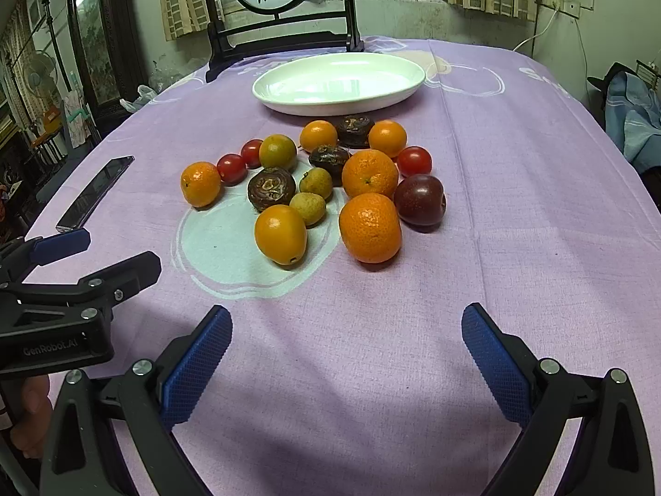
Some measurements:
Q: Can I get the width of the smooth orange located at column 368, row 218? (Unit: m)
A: About 0.04 m across.
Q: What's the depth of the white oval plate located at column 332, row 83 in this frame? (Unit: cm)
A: Estimated at 42 cm.
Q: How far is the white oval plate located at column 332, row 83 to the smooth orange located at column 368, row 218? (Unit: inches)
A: Straight line: 13 in.
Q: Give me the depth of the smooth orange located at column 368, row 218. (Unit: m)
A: That's 0.17 m.
